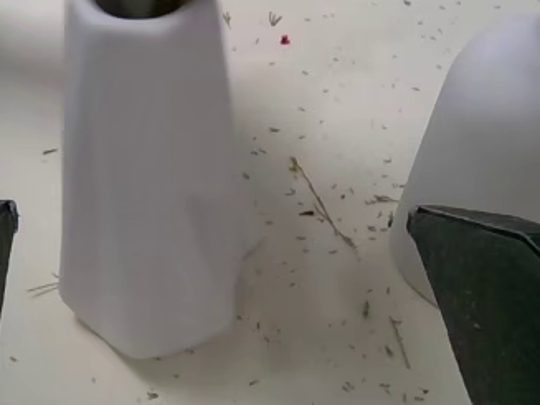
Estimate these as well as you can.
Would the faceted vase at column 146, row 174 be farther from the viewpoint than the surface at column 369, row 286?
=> No.
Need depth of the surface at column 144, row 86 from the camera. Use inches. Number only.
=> 6.6
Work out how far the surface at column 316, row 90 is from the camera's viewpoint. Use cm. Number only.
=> 37.5
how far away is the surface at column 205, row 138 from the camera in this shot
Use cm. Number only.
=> 18.7
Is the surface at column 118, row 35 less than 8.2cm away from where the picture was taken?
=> No.
